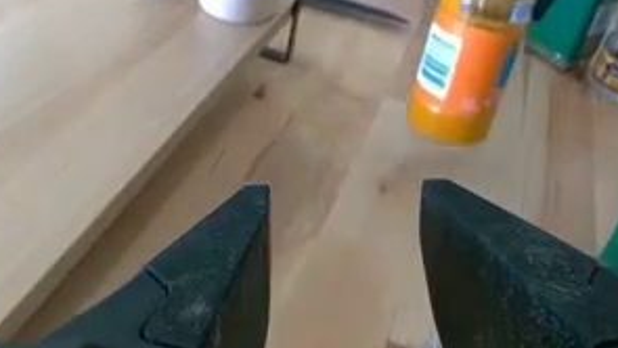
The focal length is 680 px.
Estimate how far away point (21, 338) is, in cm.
25.7
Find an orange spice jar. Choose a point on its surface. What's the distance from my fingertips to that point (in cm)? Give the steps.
Where the fingertips would meet: at (340, 213), depth ≈ 11.0 cm
Orange spice jar: at (461, 53), depth ≈ 33.4 cm
Ahead = object depth - fingertip depth = 33.4 - 11.0 = 22.4 cm
Right of the fingertips ≈ 8.1 cm
Down from the fingertips ≈ -3.9 cm
Distance = √(ahead² + right² + down²) = √(22.4² + 8.1² + (-3.9)²) = 24.1 cm
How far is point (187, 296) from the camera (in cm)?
6.8
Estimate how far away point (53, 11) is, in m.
0.380
